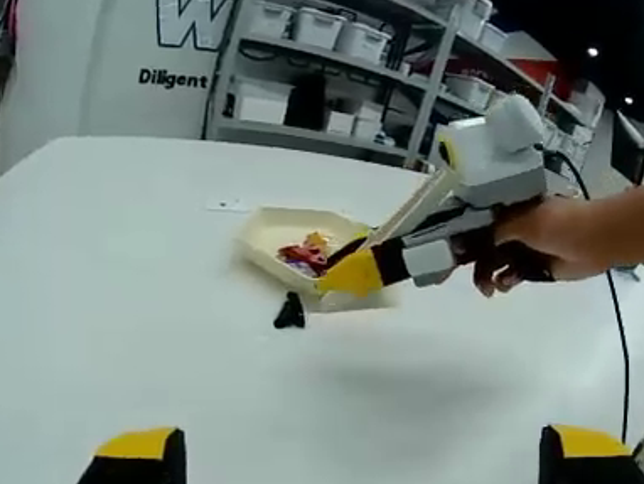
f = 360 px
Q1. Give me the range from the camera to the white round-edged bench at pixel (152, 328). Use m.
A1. 0.276

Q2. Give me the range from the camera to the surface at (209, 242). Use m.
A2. 0.446

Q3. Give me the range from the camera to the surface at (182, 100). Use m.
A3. 2.375

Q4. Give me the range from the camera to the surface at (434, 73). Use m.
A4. 2.403

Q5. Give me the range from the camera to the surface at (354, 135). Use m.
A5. 2.636

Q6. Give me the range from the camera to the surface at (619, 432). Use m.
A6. 0.238

